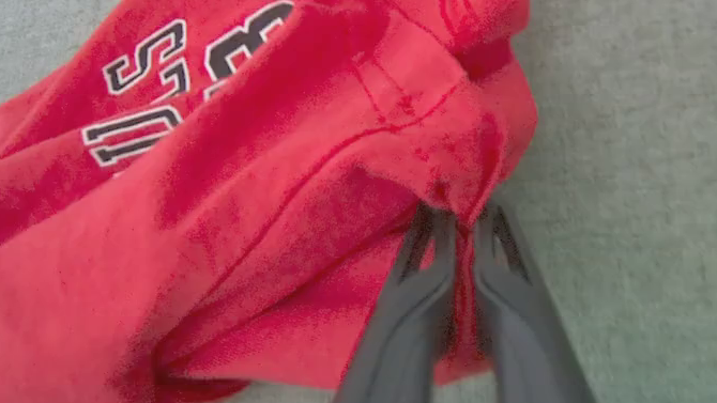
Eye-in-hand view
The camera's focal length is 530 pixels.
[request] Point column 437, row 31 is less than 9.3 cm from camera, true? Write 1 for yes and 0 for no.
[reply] 0
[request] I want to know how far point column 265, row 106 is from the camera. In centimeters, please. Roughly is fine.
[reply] Roughly 12 cm from the viewpoint.
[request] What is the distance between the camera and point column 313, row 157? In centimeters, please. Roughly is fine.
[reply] Roughly 11 cm from the viewpoint.
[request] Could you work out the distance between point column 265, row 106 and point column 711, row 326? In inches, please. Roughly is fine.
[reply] About 4 in apart.
